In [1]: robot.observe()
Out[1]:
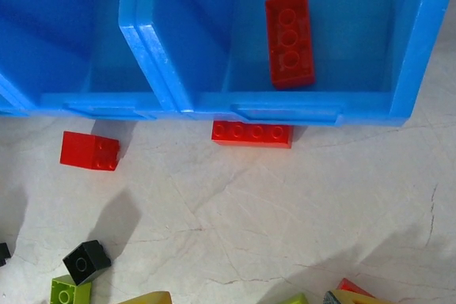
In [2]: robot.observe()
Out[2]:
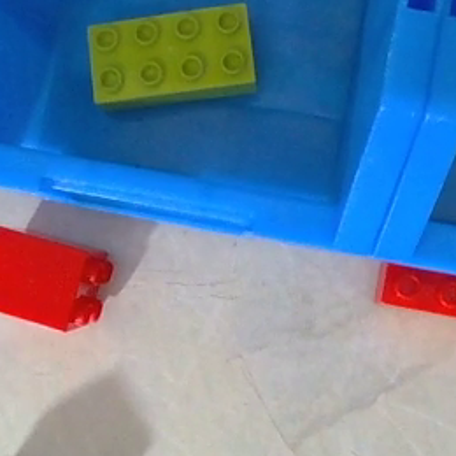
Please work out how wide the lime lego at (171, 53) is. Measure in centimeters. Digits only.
3.5
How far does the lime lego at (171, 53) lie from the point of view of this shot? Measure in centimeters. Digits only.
26.9
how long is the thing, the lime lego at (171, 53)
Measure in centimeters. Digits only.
6.4
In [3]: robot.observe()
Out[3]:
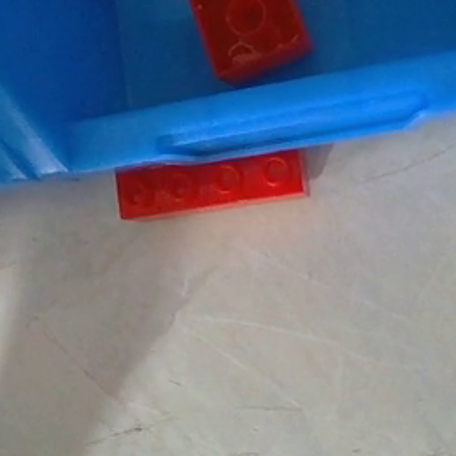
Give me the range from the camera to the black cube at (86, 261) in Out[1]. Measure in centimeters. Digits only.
29.5
